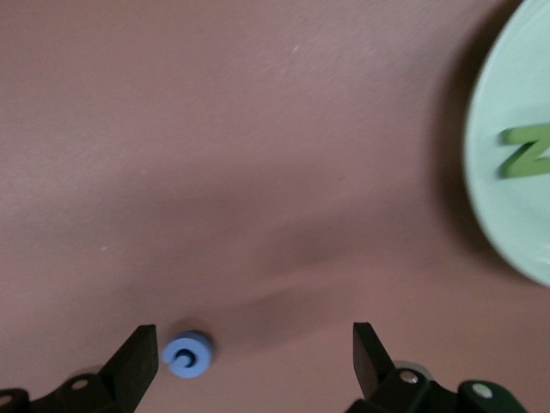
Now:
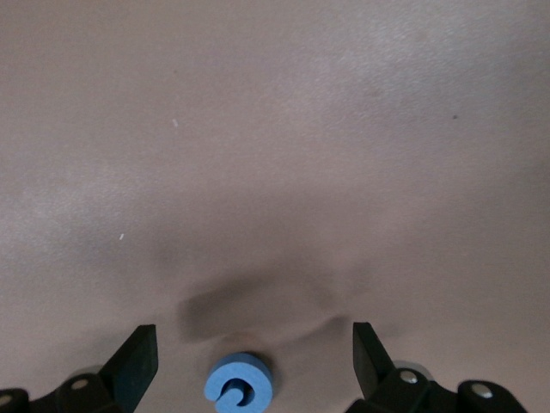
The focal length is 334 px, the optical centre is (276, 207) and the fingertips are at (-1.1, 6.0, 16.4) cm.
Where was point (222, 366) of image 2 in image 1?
[175, 339]
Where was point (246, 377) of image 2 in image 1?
[192, 348]
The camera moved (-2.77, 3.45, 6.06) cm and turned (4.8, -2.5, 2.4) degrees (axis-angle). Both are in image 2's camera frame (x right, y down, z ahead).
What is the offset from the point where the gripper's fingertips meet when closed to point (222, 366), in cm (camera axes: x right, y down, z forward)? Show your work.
Match in image 1: (175, 339)
Lens distortion: small
With the camera's turn undone = (175, 339) rotated by (-4.8, 2.5, -2.4) degrees = (194, 375)
Parallax in x = 194 − 222 = -28 px
Pixels from centre = 194 − 276 = -82 px
Depth = (focal length × move right − pixels from centre × move ahead) ÷ parallax = (334 × (-2.77) − (-82) × 6.06) ÷ (-28) = (-925.18 − (-496.92)) ÷ (-28) = -428.26 ÷ (-28) = 15.3 cm
Right of the camera = (x − centre x) × depth ÷ focal length = (222 − 276) × 15.3 ÷ 334 = -2.5 cm
Down from the camera = (y − centre y) × depth ÷ focal length = (366 − 207) × 15.3 ÷ 334 = 7.3 cm
From the fingertips = (right, down, depth) − fingertips = (-2.5, 7.3, 15.3) − (-1.1, 6.0, 16.4) = (-1.4, 1.3, -1.1) cm
Between the fingers? maybe
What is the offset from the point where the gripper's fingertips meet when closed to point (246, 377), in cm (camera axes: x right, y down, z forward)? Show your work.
Match in image 1: (192, 348)
Lens distortion: small
With the camera's turn undone = (192, 348) rotated by (-4.8, 2.5, -2.4) degrees = (211, 384)
Parallax in x = 211 − 246 = -35 px
Pixels from centre = 211 − 276 = -65 px
Depth = (focal length × move right − pixels from centre × move ahead) ÷ parallax = (334 × (-2.77) − (-65) × 6.06) ÷ (-35) = (-925.18 − (-393.9)) ÷ (-35) = -531.28 ÷ (-35) = 15.2 cm
Right of the camera = (x − centre x) × depth ÷ focal length = (246 − 276) × 15.2 ÷ 334 = -1.4 cm
Down from the camera = (y − centre y) × depth ÷ focal length = (377 − 207) × 15.2 ÷ 334 = 7.7 cm
From the fingertips = (right, down, depth) − fingertips = (-1.4, 7.7, 15.2) − (-1.1, 6.0, 16.4) = (-0.3, 1.7, -1.2) cm
Between the fingers? maybe
